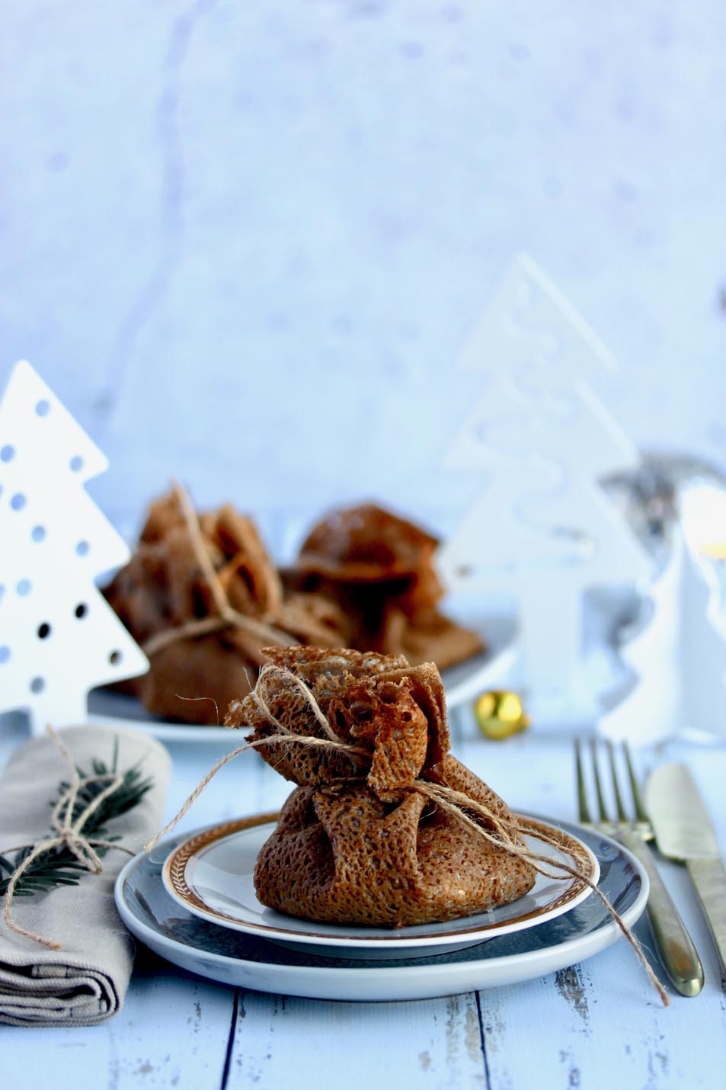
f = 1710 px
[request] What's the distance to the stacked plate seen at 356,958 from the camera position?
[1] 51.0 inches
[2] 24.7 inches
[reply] 2
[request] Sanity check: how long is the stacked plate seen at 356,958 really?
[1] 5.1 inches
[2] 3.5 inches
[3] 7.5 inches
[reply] 3
